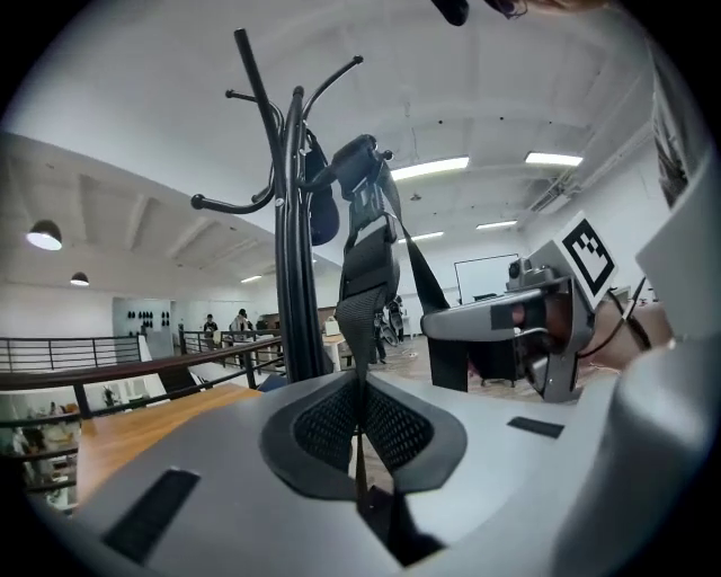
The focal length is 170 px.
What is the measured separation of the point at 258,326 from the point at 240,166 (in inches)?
208.03

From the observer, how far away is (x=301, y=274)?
174 mm

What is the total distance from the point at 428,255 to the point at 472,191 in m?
2.348

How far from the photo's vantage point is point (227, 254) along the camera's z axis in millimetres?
4303

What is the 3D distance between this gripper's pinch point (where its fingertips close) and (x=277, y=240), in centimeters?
16.0

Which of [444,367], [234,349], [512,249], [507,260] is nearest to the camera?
[444,367]

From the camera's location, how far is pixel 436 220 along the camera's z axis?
448.2 centimetres

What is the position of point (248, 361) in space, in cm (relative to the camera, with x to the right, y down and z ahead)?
(-94.9, 62.6, 126.2)

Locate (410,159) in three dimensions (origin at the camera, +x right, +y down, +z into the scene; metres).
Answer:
(0.925, -2.280, 2.482)

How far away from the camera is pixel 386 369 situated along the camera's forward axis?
3.078m

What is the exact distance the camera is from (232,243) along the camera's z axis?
159.15 inches

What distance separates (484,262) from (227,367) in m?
5.509

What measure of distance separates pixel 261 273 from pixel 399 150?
17.458 feet

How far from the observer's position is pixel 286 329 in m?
0.164

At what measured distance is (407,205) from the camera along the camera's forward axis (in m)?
3.781

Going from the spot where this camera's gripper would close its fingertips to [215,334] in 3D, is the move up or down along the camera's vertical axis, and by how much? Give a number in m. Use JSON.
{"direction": "down", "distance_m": 0.994}

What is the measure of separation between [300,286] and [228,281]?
20.666 feet

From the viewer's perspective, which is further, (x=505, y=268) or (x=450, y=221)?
(x=450, y=221)

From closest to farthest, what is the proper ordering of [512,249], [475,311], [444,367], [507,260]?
[475,311], [444,367], [507,260], [512,249]

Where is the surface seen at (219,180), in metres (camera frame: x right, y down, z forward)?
(-1.248, -0.978, 1.118)

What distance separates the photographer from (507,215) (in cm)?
408.7

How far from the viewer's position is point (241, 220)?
1.370 meters

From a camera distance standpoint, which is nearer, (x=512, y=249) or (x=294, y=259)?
(x=294, y=259)

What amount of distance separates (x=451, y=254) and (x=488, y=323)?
19.049ft

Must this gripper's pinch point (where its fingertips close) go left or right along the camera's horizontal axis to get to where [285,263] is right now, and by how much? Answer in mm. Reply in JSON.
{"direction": "left", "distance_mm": 85}

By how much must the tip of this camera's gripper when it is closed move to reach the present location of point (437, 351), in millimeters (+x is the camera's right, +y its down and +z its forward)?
(58, -2, 19)

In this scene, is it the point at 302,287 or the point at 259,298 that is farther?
the point at 259,298
